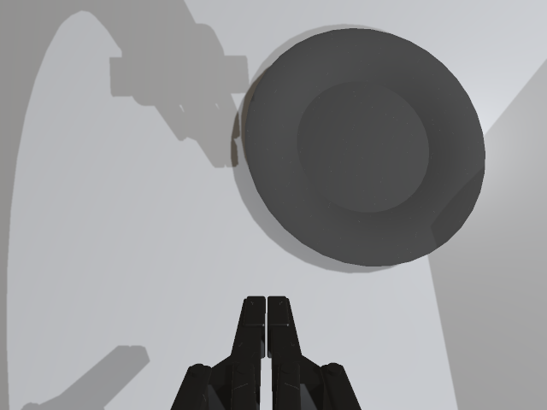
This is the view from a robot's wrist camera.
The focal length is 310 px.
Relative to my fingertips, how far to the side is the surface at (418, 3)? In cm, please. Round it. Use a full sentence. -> Taken left-right from the claw, the surface at (418, 3) is located 16 cm to the right.
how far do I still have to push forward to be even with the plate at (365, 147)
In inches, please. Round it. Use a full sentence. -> Depth-wise, along the approach, the plate at (365, 147) lies in front of the fingers by 6 in.
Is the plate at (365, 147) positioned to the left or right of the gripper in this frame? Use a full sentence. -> For alignment with the plate at (365, 147), the direction of travel is right.
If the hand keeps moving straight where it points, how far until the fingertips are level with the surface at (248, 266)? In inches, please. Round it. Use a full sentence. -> Along the gripper's pointing direction, the surface at (248, 266) lies ahead of the fingertips by 5 in.
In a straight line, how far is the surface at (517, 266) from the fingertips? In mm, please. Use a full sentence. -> The Euclidean distance from the gripper fingertips to the surface at (517, 266) is 276 mm.
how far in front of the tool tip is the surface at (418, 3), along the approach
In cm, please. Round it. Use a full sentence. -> The approach-axis offset between the TCP and the surface at (418, 3) is 23 cm.
